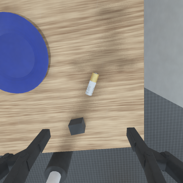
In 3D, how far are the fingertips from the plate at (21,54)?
It measures 331mm.
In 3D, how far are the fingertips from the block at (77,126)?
It measures 222mm.
